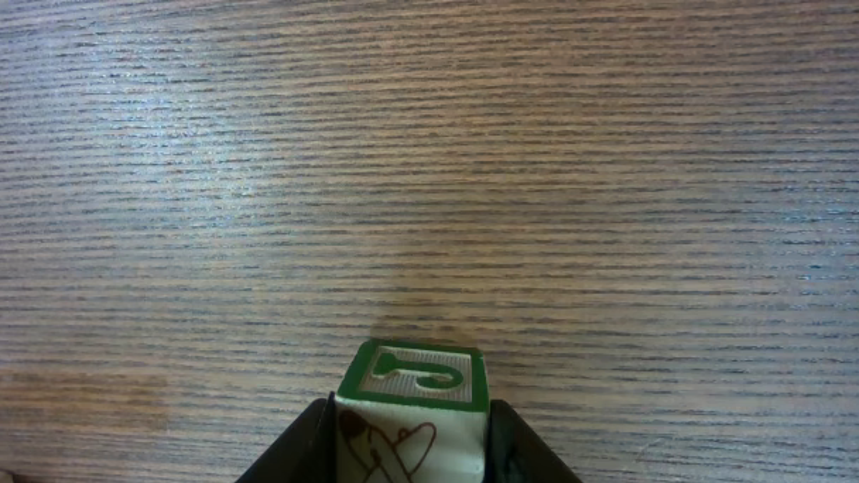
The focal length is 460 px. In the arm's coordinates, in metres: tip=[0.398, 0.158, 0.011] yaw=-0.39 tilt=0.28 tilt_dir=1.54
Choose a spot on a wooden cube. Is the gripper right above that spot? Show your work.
Wooden cube: at (414, 422)
Going straight down, the gripper lands at: (410, 421)
Gap right in the image ~ 0.001 m
Gap up in the image ~ 0.005 m
Image right, in the arm's axes = (cos(yaw), sin(yaw)) = (cos(-0.39), sin(-0.39)) = (0.925, -0.380)
Image up, in the arm's axes = (-sin(yaw), cos(yaw)) = (0.380, 0.925)
Move = gap right * image right + gap up * image up = 0.001 * (0.925, -0.380) + 0.005 * (0.380, 0.925) = (0.003, 0.004) m
Goal = tip + move = (0.398, 0.158) + (0.003, 0.004) = (0.401, 0.162) m
Length of the move = sqrt(0.003**2 + 0.004**2) = 0.005 m
Lined up (within 0.02 m)? 0.005 < 0.02, so yes
